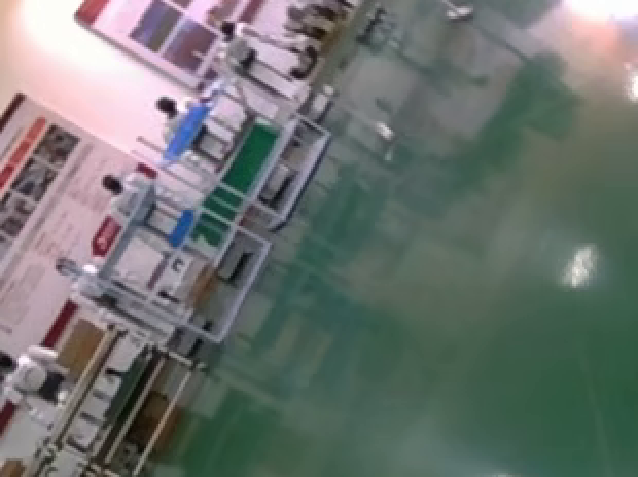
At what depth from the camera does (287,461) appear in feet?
12.68

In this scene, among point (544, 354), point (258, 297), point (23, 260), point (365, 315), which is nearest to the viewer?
point (544, 354)

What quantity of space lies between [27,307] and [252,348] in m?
2.48

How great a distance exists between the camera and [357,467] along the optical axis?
3.12 meters

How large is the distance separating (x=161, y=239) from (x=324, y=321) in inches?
100.20

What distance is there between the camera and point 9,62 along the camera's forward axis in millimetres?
7026

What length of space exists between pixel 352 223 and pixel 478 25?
139.1 cm

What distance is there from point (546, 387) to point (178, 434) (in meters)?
4.42

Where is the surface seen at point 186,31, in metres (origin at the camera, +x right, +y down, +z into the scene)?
(-1.204, -1.886, 7.344)

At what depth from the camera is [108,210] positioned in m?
7.16

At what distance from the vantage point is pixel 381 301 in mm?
3822

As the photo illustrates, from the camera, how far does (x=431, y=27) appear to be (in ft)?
18.46

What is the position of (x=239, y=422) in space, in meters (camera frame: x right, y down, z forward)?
(-0.463, 1.086, 4.901)

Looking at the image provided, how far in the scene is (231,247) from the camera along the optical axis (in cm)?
671.4

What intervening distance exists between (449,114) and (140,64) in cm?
387.4

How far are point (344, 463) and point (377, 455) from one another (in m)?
0.29

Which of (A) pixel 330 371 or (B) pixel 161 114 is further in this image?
(B) pixel 161 114

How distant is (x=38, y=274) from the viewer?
701.6 centimetres

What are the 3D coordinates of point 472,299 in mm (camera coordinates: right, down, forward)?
(561, 220, 2940)

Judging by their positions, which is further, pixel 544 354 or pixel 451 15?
pixel 451 15

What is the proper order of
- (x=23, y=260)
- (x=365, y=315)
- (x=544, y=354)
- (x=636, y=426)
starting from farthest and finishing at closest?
1. (x=23, y=260)
2. (x=365, y=315)
3. (x=544, y=354)
4. (x=636, y=426)

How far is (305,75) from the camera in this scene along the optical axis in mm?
4953

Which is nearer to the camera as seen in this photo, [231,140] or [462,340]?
[462,340]
